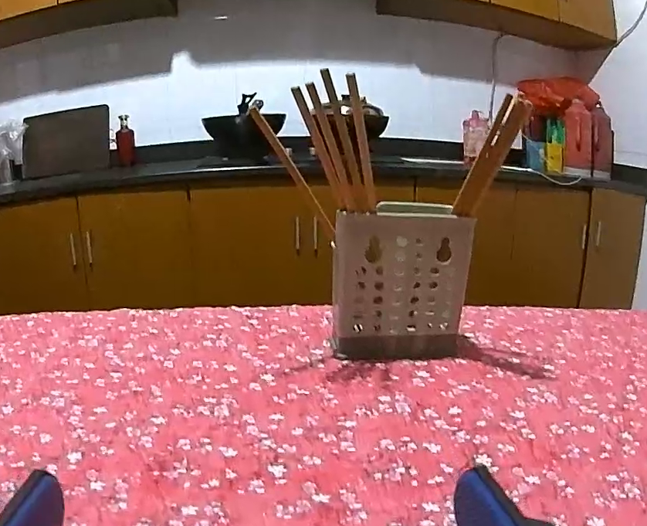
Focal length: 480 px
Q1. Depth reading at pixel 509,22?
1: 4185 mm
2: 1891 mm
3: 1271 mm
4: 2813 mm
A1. 2

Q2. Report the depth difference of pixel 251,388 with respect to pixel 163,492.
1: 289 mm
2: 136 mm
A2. 2

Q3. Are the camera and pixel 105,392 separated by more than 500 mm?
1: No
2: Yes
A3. 1

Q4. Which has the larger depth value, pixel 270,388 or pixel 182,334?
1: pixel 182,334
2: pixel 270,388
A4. 1

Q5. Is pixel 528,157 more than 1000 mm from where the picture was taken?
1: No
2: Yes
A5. 2

